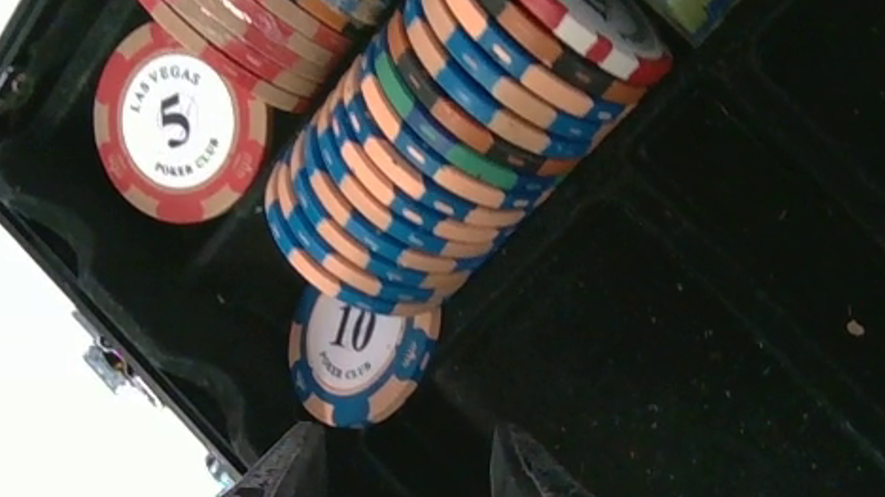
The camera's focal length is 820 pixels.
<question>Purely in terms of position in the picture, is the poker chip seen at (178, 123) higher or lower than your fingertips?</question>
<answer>higher</answer>
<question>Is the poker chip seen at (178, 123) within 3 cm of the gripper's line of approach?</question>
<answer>no</answer>
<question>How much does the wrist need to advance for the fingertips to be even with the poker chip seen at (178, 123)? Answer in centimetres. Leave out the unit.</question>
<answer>5.5</answer>
